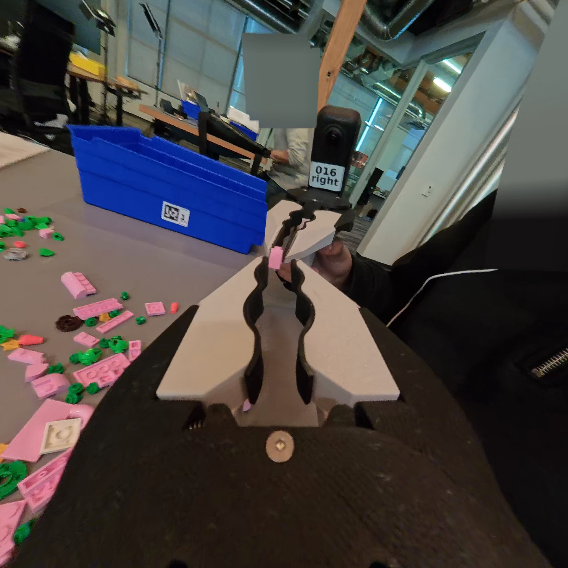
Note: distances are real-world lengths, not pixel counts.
Checking: how far is the spot at <166, 138> from the spot at <298, 274>? Round it.
I get 195 cm.
What distance is the spot at <108, 379> from the camera at? Round it.
The depth is 17 cm.
Camera-to-spot at <166, 138> range? Round it.
161 cm.
Check whether the distance from the camera to the spot at <534, 460> exceeds 11 cm. Reply YES or NO.
YES.
Give me the depth of the spot at <484, 119>. Round it.
That's 242 cm.
